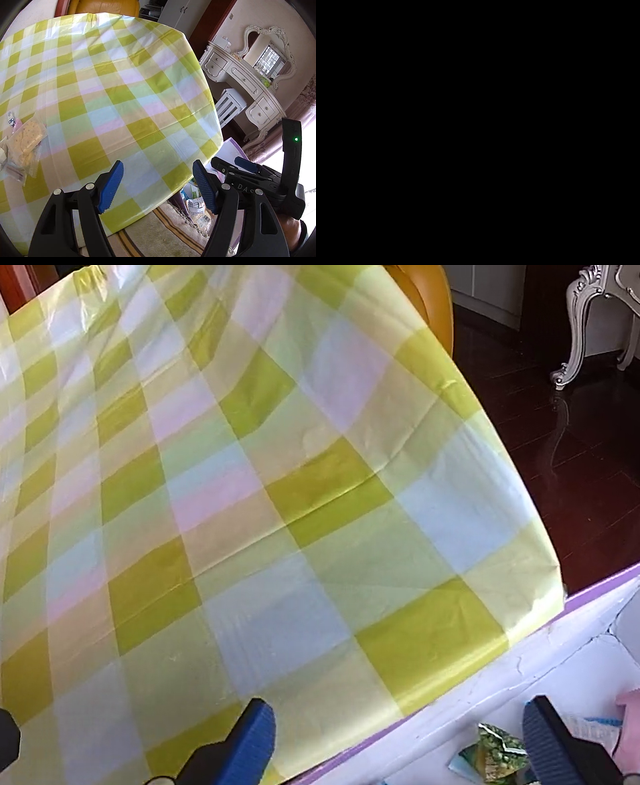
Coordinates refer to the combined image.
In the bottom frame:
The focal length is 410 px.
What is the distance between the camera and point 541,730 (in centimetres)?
8.4

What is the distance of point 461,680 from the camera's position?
16.3cm

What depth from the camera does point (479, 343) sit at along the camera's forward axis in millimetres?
1598

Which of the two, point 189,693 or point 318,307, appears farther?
point 318,307

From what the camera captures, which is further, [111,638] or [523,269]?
[523,269]

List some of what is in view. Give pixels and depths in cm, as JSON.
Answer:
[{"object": "pink packet", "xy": [635, 722], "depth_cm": 20.0}]

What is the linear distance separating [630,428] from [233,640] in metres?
1.49

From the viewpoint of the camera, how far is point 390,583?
0.619 ft

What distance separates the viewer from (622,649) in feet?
0.85

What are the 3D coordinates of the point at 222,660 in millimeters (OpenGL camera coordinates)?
(-47, -61, -183)

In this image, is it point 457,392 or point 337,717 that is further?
point 457,392

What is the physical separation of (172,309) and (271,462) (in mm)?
293

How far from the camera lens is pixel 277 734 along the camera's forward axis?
0.15 m

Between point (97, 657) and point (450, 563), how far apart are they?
198 millimetres

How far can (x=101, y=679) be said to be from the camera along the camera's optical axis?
0.19 m

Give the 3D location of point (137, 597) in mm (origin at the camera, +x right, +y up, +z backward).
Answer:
(-107, -37, -220)

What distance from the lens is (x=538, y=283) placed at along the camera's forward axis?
1.21 m

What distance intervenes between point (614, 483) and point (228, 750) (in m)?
1.24
